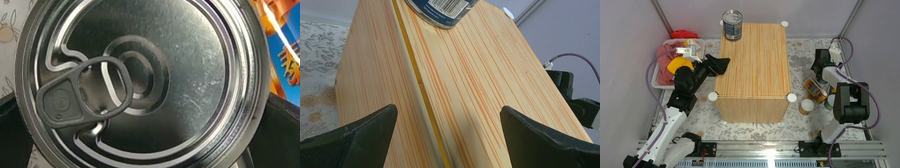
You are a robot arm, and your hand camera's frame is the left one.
> Would you say the orange can at pixel (299, 49) is less than 4 inches from the gripper's fingertips?
[A] Yes [B] No
A
> How far off are the gripper fingertips from the silver-topped can at pixel (140, 71)?
[A] 1.6 inches [B] 2.3 inches
A
